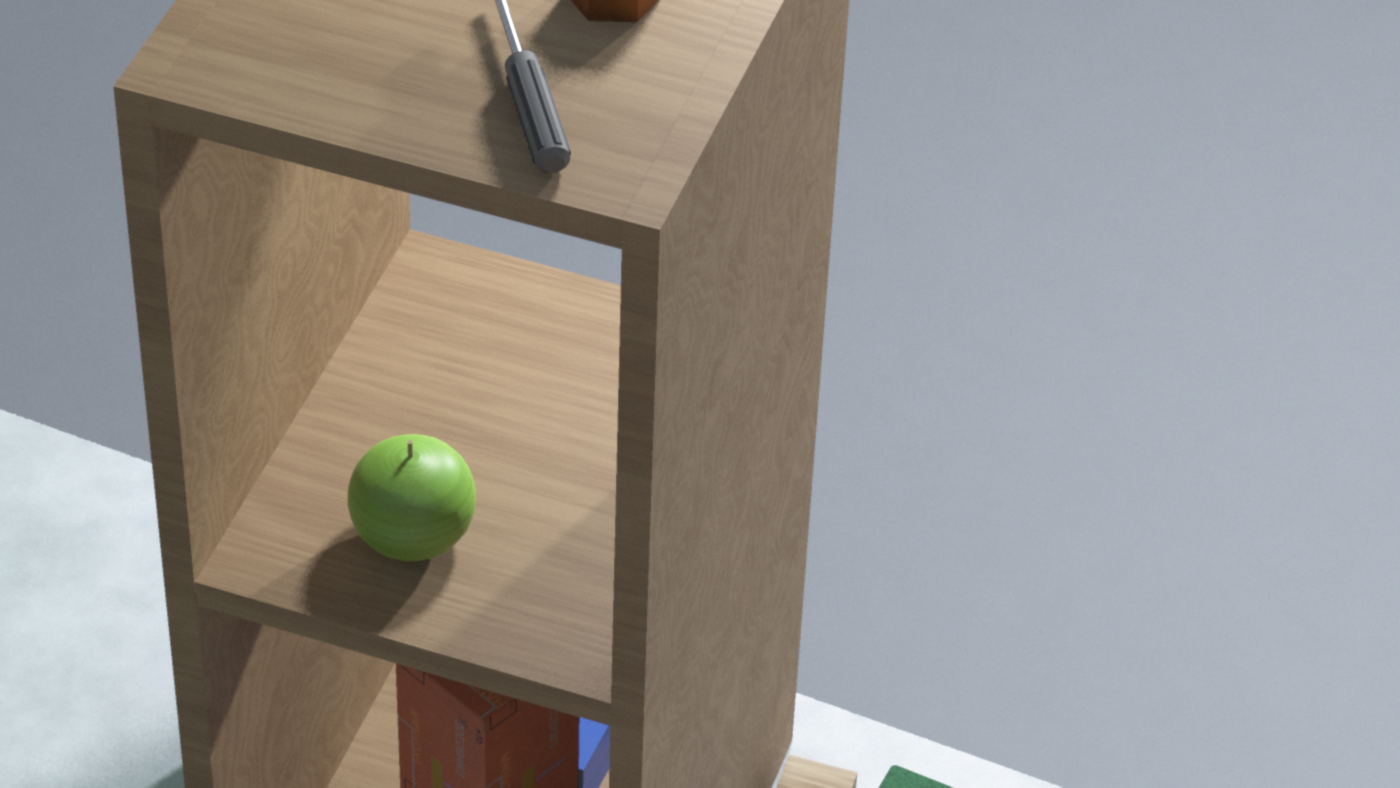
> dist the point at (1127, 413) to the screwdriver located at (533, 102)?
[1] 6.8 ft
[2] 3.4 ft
[1] 6.8 ft
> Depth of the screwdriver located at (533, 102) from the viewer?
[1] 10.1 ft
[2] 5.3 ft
[2] 5.3 ft
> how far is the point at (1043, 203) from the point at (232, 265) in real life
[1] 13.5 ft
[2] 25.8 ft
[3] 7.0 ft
[3] 7.0 ft
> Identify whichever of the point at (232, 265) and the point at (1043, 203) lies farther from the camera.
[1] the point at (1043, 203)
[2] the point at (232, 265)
[1] the point at (1043, 203)
